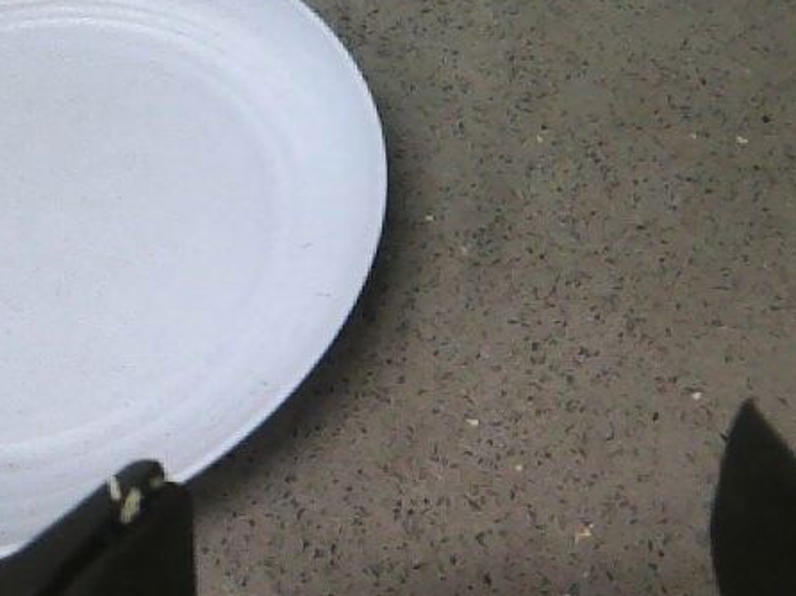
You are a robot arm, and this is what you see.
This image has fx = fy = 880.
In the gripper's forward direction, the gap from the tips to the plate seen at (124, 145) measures 20.0 centimetres.
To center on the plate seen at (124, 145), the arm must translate left.
